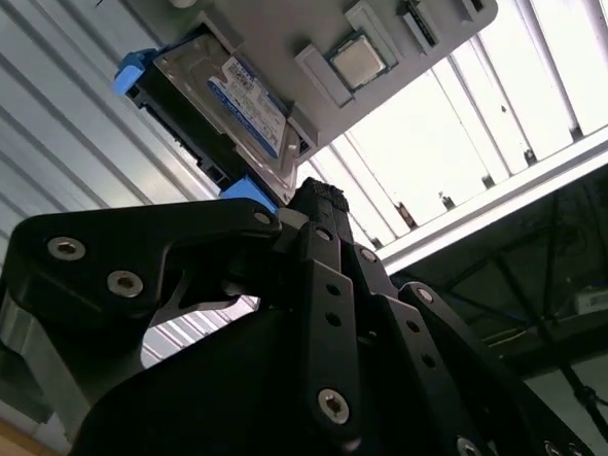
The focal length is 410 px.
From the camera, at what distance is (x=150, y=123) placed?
359mm

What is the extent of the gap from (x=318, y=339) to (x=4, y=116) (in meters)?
0.41

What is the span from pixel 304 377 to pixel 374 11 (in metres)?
0.30

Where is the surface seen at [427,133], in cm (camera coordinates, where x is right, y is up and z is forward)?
(10.8, 8.3, 35.8)

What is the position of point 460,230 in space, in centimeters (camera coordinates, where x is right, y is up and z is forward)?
(15.5, -0.2, 40.7)

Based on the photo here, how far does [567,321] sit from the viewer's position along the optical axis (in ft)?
5.09

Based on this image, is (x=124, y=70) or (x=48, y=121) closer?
(x=124, y=70)

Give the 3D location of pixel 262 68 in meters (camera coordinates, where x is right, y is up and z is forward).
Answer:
(-0.033, 0.127, 0.322)

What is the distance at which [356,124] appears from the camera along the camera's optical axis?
0.35 m

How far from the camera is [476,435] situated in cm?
7.2

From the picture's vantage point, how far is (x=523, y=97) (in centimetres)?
34.0

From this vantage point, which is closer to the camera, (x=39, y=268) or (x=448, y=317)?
(x=39, y=268)

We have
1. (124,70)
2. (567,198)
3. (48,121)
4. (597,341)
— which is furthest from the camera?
(597,341)

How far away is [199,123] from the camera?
198mm

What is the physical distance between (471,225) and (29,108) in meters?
0.43

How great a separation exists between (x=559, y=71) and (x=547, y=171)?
88 mm

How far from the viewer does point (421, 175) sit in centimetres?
38.1

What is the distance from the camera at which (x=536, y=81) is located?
334 mm

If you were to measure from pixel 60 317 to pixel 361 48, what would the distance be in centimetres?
29.2

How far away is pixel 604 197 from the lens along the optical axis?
50.76 inches

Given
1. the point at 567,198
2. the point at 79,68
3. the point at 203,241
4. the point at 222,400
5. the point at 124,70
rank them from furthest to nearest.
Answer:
1. the point at 567,198
2. the point at 79,68
3. the point at 124,70
4. the point at 203,241
5. the point at 222,400

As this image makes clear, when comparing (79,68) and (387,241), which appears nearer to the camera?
(79,68)

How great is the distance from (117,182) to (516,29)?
14.56 inches
